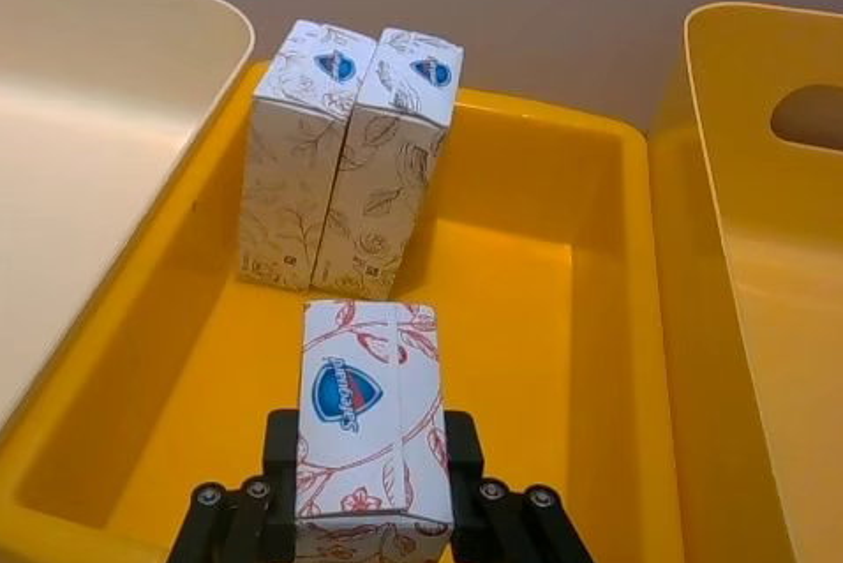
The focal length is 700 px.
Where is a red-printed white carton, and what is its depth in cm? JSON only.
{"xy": [373, 482], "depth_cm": 15.0}
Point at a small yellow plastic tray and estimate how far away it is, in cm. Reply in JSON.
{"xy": [529, 253], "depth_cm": 34.6}
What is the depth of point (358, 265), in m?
0.300
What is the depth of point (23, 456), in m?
0.183
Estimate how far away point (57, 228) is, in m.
0.347
